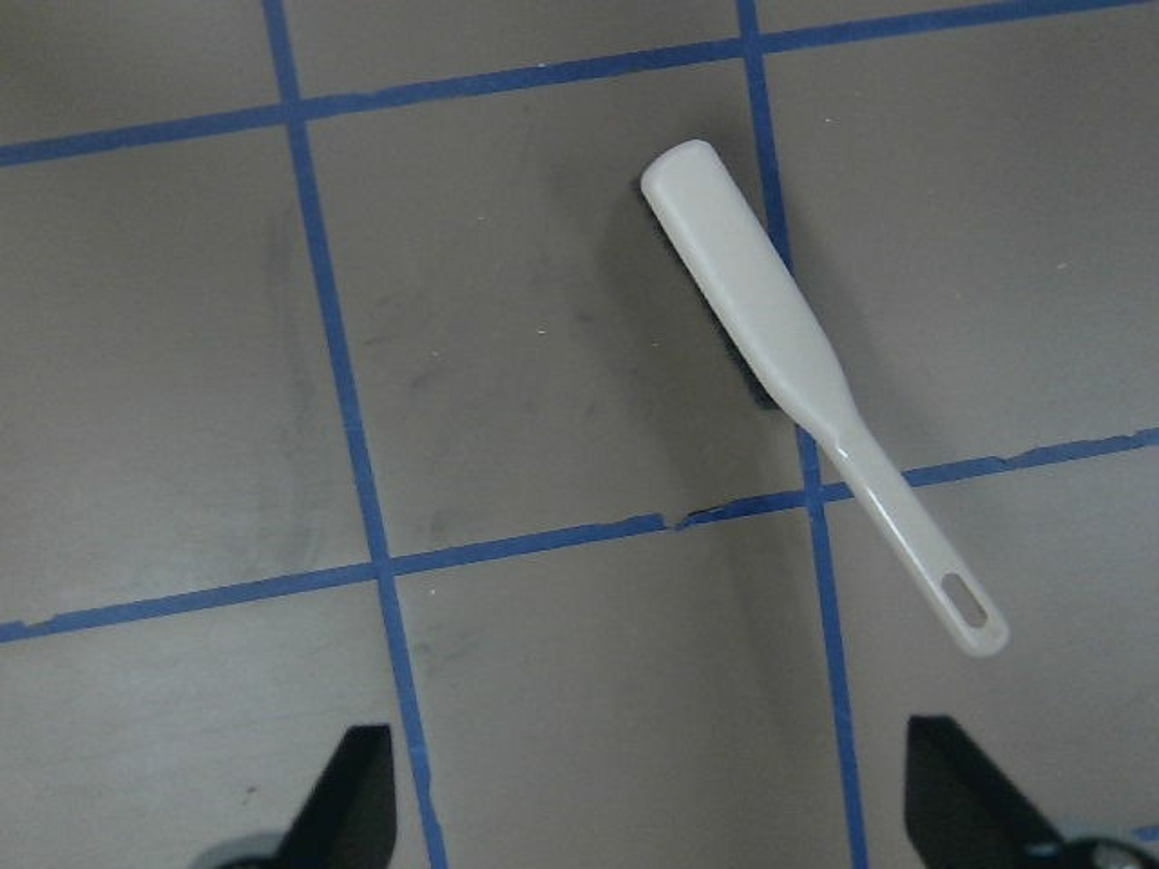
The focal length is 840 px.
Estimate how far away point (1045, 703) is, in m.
0.483
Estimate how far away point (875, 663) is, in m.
0.473
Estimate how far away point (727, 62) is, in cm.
42.9
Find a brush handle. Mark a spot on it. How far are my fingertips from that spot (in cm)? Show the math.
Where the fingertips would meet: at (647, 743), depth ≈ 16.0 cm
Brush handle: at (718, 236), depth ≈ 38.7 cm
Forward = object depth − fingertip depth = 38.7 − 16.0 = 22.7 cm
Right of the fingertips ≈ 4.8 cm
Down from the fingertips ≈ -14.9 cm
Distance = √(forward² + right² + down²) = √(22.7² + 4.8² + (-14.9)²) = 27.6 cm
